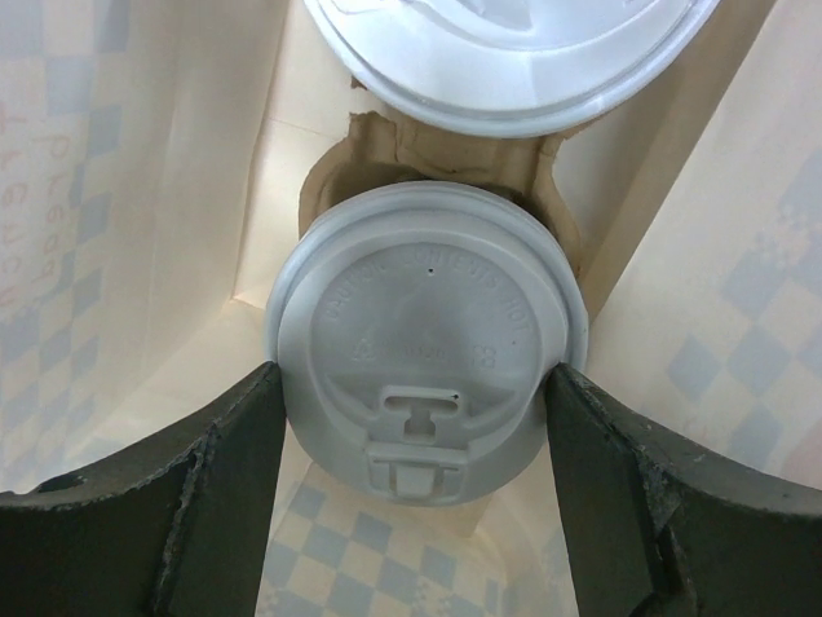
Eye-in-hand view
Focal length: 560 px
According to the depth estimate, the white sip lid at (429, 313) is 135 mm from the camera.
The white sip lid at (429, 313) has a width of 73 mm.
